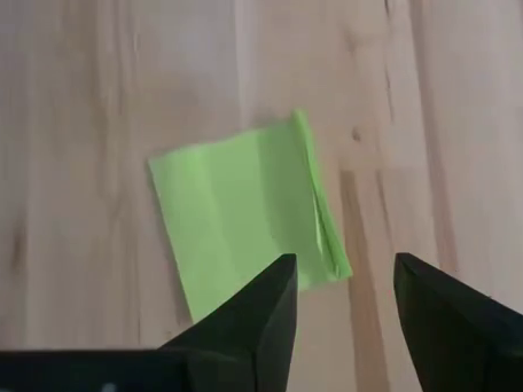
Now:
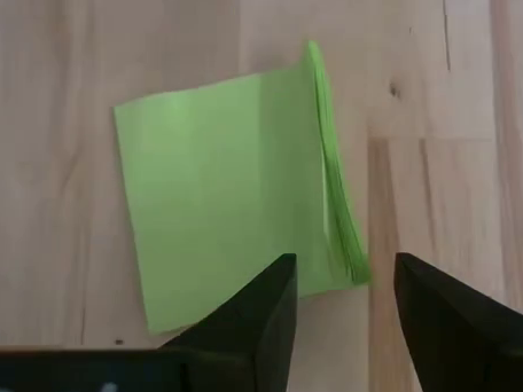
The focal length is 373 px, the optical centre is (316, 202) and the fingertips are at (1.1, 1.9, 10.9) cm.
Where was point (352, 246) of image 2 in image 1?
[336, 249]
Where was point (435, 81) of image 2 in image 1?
[384, 129]
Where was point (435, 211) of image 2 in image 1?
[390, 221]
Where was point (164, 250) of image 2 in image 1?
[198, 263]
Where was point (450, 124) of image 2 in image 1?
[396, 158]
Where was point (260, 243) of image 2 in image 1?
[269, 253]
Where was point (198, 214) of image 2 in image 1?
[221, 235]
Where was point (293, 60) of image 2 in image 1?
[281, 117]
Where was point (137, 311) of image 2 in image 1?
[182, 311]
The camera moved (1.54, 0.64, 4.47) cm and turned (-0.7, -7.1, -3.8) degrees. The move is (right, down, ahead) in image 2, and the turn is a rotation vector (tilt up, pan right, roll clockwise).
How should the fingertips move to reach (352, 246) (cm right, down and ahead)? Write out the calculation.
Same point in image 1: (336, 249)
Lens distortion: small
Without the rotation = (336, 249) rotated by (0.7, 7.1, 3.8) degrees = (380, 248)
Parallax in x = 380 − 352 = 28 px
Pixels from centre = 380 − 316 = 64 px
Depth = (focal length × move right − pixels from centre × move ahead) ÷ parallax = (373 × 1.54 − 64 × 4.47) ÷ 28 = (574.42 − 286.08) ÷ 28 = 288.34 ÷ 28 = 10.3 cm
Right of the camera = (x − centre x) × depth ÷ focal length = (352 − 316) × 10.3 ÷ 373 = 1.0 cm
Down from the camera = (y − centre y) × depth ÷ focal length = (246 − 202) × 10.3 ÷ 373 = 1.2 cm
Offset = (right, down, depth) − fingertips = (1.0, 1.2, 10.3) − (1.1, 1.9, 10.9) = (-0.1, -0.7, -0.6) cm
Between the fingers? yes
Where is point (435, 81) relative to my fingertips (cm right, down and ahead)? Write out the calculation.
Same point in image 1: (384, 129)
Lens distortion: small
Without the rotation = (384, 129) rotated by (0.7, 7.1, 3.8) degrees = (438, 128)
Parallax in y = 128 − 81 = 47 px
Pixels from centre = 128 − 202 = -74 px
Depth = (focal length × move down − pixels from centre × move ahead) ÷ parallax = (373 × 0.64 − (-74) × 4.47) ÷ 47 = (238.72 − (-330.78)) ÷ 47 = 569.5 ÷ 47 = 12.1 cm
Right of the camera = (x − centre x) × depth ÷ focal length = (435 − 316) × 12.1 ÷ 373 = 3.9 cm
Down from the camera = (y − centre y) × depth ÷ focal length = (81 − 202) × 12.1 ÷ 373 = -3.9 cm
Offset = (right, down, depth) − fingertips = (3.9, -3.9, 12.1) − (1.1, 1.9, 10.9) = (2.8, -5.8, 1.2) cm
Between the fingers? no
